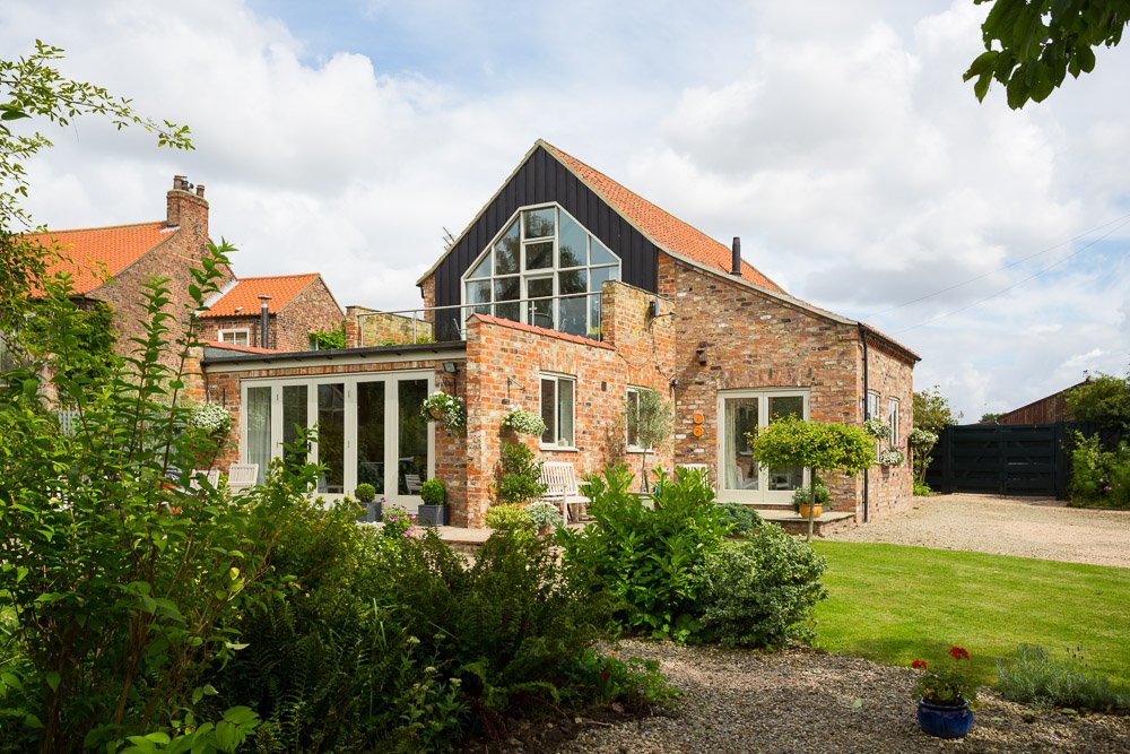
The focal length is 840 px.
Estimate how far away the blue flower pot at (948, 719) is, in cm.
432.0
